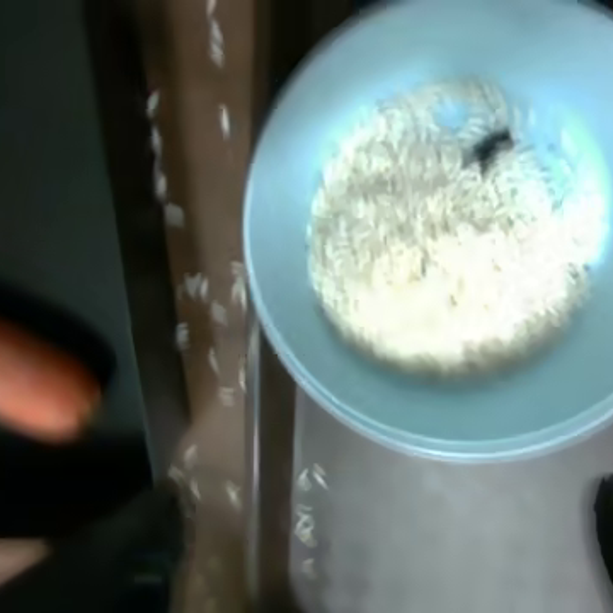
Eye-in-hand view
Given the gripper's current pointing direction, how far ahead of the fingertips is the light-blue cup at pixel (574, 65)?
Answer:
The light-blue cup at pixel (574, 65) is 9 centimetres ahead.
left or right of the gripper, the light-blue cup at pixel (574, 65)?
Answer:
Right, that's it.
